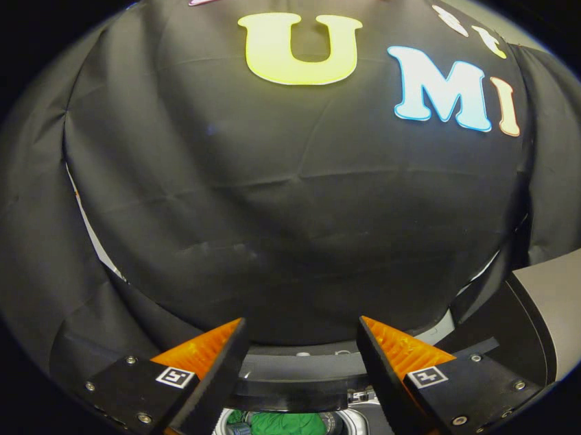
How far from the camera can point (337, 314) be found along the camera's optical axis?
801 millimetres

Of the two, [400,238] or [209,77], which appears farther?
[400,238]

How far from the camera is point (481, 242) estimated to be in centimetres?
70.5

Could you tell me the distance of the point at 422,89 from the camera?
1.504 ft

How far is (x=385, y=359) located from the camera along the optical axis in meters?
0.082

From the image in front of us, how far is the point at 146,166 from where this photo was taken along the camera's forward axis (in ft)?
1.441

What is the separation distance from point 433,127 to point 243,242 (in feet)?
2.204

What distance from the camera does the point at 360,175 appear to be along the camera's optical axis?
1.872ft

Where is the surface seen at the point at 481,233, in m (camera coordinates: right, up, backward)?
(0.785, -0.061, -0.681)

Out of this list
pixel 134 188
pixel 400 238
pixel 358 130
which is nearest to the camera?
pixel 134 188

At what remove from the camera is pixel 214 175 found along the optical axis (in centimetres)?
50.7

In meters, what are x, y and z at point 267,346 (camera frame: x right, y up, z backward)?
(-0.120, -0.685, -0.885)

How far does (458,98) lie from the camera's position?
446 millimetres

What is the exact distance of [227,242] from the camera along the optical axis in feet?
1.927

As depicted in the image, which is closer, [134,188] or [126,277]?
[134,188]

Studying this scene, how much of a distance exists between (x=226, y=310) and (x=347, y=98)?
82.4 centimetres

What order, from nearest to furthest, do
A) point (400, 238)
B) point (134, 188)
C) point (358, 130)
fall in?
1. point (134, 188)
2. point (358, 130)
3. point (400, 238)

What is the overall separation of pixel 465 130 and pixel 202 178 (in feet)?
2.556

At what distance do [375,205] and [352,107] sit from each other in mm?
323

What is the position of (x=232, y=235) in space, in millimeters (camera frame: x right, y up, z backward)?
(-154, -53, -584)

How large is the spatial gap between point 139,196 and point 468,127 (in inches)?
37.96

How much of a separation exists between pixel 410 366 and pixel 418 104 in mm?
687

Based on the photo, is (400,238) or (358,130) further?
(400,238)
